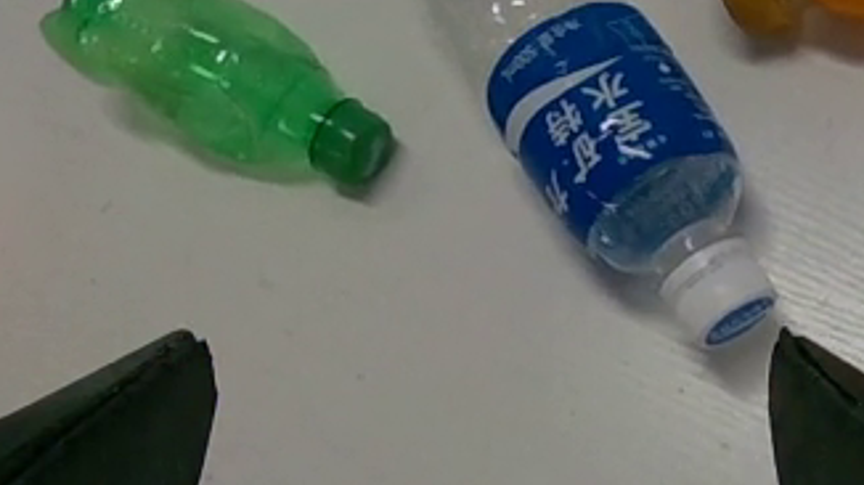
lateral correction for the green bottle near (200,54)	left
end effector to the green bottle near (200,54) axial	0.236 meters
